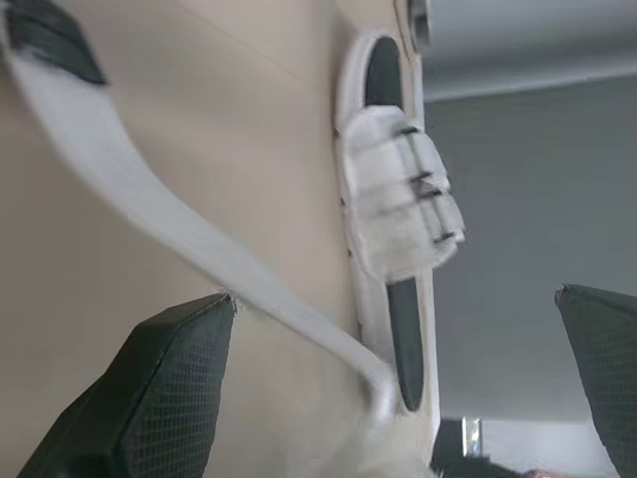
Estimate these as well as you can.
Question: Guess the length of the broad white webbing strap at 403,215.
Answer: 0.104 m.

Question: Tell me the distance from the viewpoint to the broad white webbing strap at 403,215.
Answer: 0.288 m.

Question: How far should the jaws open to grab the broad white webbing strap at 403,215?
Answer: 0.067 m.

